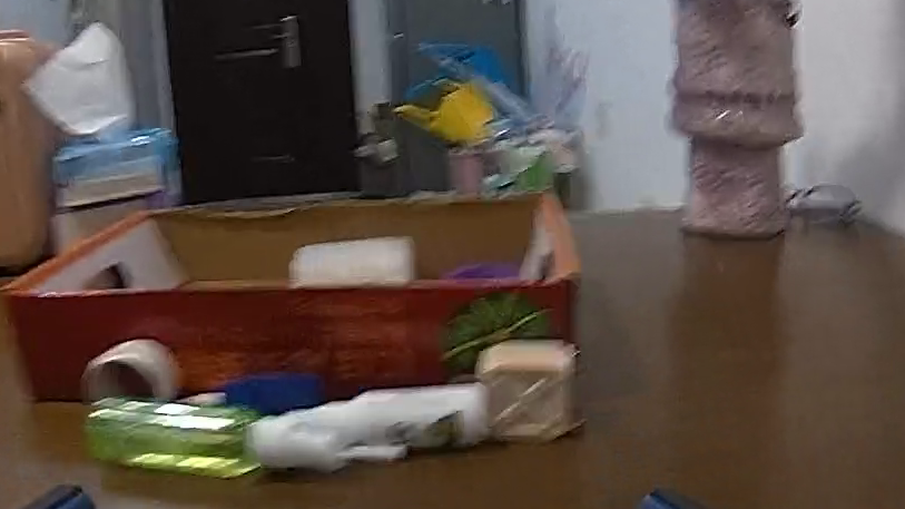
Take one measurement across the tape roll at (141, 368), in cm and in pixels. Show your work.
Actual span ≈ 5.2 cm
Opposite edges: (84, 371), (178, 368)
Span in pixels = √((178 - 84)² + (371 - 368)²) = 94 px
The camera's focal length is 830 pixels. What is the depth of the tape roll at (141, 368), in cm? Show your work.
Distance from the camera = focal length · actual span / span in pixels = 830 · 5.2 / 94 = 45.9 cm
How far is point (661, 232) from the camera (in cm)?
78.0
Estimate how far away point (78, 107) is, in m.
0.760
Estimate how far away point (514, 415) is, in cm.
39.1
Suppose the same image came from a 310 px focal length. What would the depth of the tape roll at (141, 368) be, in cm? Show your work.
Distance from the camera = focal length · actual span / span in pixels = 310 · 5.2 / 94 = 17.1 cm
